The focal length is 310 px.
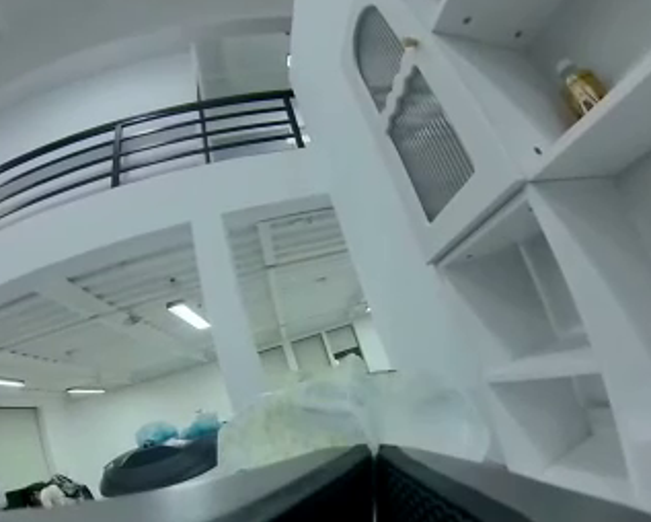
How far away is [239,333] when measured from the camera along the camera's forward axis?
1859 millimetres

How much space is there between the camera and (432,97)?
0.486m

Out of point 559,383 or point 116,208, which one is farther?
point 116,208

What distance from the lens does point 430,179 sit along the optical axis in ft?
1.812

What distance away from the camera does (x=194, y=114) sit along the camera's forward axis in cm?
278.2

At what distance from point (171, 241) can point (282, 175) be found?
94.0 centimetres

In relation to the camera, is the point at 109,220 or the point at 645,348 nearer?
the point at 645,348

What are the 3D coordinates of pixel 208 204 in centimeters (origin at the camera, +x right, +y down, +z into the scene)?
(-81.1, -39.5, 215.6)

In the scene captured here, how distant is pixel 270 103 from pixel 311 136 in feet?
2.325

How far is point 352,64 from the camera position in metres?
0.764

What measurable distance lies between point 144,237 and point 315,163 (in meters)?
1.332

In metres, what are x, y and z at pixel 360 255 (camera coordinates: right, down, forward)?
(0.215, -0.034, 1.937)

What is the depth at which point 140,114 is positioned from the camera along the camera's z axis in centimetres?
293.4

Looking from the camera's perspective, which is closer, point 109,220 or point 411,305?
point 411,305

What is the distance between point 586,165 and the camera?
1.091ft

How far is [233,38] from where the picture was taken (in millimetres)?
3246

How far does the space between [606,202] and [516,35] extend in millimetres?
365

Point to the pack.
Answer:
[339, 416]
